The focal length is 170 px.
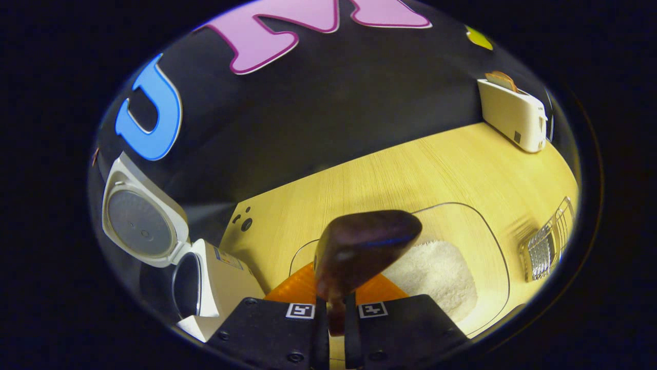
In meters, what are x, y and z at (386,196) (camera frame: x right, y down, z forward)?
(0.116, 0.015, 0.323)

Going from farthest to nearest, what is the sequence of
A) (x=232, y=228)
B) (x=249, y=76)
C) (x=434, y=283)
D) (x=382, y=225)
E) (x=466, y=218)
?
(x=232, y=228)
(x=466, y=218)
(x=249, y=76)
(x=434, y=283)
(x=382, y=225)

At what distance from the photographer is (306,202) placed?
0.421 metres

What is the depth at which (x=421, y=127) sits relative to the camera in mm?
330

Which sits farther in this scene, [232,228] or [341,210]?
[232,228]

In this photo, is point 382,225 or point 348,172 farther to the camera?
point 348,172

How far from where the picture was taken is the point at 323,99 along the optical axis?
0.255 metres

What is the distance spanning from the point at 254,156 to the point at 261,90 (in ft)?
0.606

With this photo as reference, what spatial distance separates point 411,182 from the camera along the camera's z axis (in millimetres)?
317

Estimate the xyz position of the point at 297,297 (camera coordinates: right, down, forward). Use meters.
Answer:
(-0.019, 0.074, 0.080)

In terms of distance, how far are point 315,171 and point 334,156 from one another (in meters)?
0.075

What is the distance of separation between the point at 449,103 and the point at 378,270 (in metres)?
0.427

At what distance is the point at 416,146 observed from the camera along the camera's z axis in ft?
1.244

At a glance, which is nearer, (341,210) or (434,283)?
(434,283)

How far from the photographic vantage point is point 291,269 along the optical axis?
288 mm

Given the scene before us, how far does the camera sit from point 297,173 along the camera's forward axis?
1.437 ft

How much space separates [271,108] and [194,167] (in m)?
0.288

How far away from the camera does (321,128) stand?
315mm

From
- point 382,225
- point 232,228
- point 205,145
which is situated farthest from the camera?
point 232,228

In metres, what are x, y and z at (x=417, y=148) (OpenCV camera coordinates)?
(0.226, -0.121, 0.372)

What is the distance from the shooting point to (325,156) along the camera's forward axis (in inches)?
15.54

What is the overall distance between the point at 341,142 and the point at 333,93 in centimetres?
13.4

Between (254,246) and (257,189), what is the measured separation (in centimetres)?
20.3
